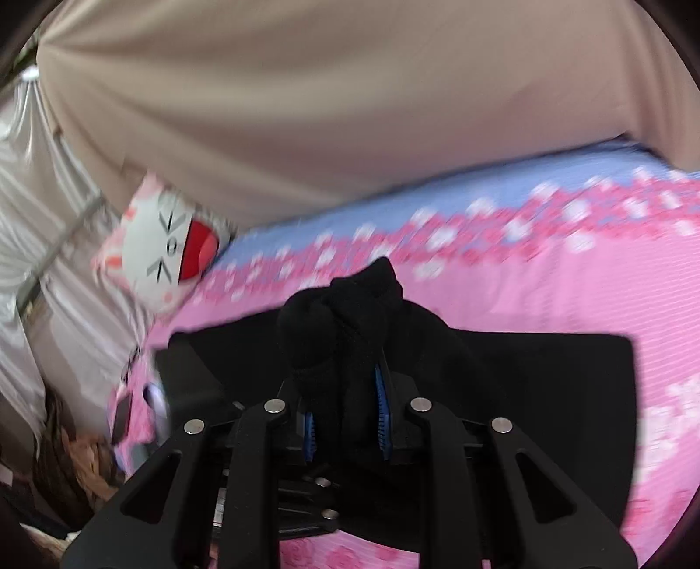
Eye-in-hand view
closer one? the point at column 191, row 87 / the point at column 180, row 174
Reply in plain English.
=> Checking the point at column 191, row 87 against the point at column 180, row 174, the one with less depth is the point at column 191, row 87.
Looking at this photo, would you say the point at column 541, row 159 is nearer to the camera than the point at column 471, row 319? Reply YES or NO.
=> NO
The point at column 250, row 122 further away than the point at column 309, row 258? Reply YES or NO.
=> NO
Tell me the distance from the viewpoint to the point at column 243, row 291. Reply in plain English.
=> The depth at the point at column 243, row 291 is 20.5 inches.
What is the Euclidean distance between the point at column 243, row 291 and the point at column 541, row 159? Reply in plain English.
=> The distance from the point at column 243, row 291 to the point at column 541, row 159 is 23.3 inches.
